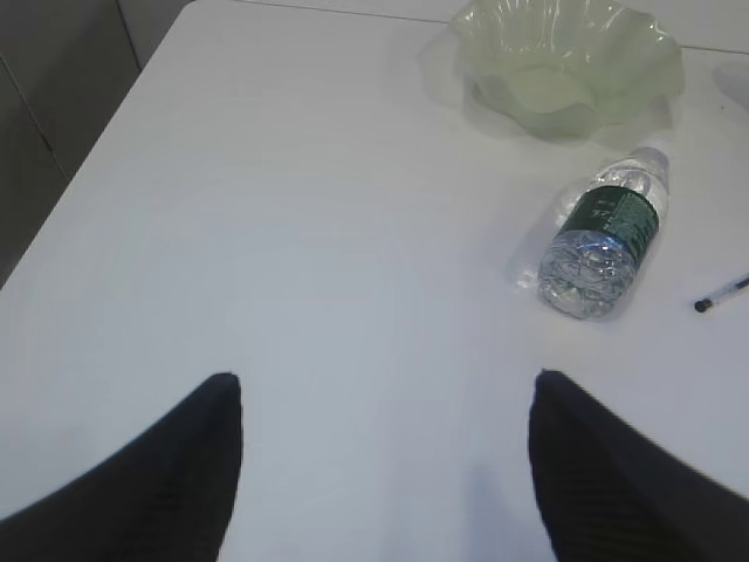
To be level with the bottle, the gripper must still advance twenty-five centimetres.
To center on the bottle, the arm must translate right.
